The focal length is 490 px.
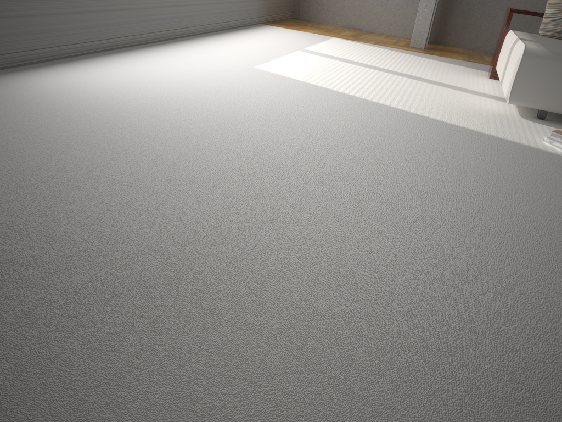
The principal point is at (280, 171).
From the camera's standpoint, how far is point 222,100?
10.1ft

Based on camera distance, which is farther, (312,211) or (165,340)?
(312,211)

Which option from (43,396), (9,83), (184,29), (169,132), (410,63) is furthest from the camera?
(410,63)

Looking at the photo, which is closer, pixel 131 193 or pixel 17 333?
pixel 17 333

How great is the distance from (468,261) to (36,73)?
2.78m

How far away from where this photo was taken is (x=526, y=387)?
3.84 feet

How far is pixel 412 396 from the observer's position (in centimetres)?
110

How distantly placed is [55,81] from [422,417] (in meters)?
2.80

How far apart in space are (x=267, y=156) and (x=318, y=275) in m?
0.93

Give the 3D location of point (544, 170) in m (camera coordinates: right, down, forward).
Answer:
(1.44, -0.01, 2.65)

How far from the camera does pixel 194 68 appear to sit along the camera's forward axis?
149 inches

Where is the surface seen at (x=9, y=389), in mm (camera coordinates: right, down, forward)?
(-548, 439, 980)

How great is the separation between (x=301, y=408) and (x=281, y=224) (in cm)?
77

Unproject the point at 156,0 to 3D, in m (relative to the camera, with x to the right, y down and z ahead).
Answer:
(-1.13, -1.55, 4.41)

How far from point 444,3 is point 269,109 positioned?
532 centimetres

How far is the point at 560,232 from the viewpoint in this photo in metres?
1.98

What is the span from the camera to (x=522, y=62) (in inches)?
141

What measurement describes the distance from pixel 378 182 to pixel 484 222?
0.47 meters

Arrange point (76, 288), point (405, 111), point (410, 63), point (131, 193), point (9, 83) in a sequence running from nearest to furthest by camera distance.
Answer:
point (76, 288), point (131, 193), point (9, 83), point (405, 111), point (410, 63)

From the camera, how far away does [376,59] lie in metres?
5.32

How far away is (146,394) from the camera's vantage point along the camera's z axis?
1012 mm

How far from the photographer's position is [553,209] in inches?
85.7

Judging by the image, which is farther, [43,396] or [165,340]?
[165,340]
